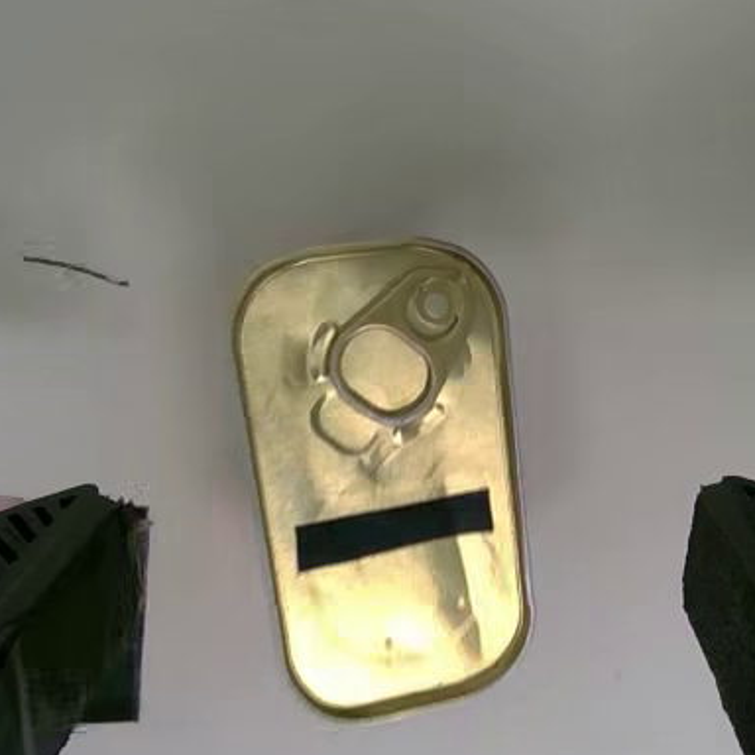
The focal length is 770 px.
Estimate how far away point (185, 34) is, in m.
0.166
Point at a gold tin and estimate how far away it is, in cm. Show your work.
Position in the image: (370, 345)
Edge pixels: (357, 247), (422, 702)
Span in the image = sqrt((422 - 357)^2 + (702 - 247)^2) = 460 px
Physical span ≈ 8.9 cm
Depth = focal length * physical span / span in the image = 770 * 8.9 / 460 = 14.9 cm
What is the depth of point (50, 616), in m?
0.088
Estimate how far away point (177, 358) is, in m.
0.179
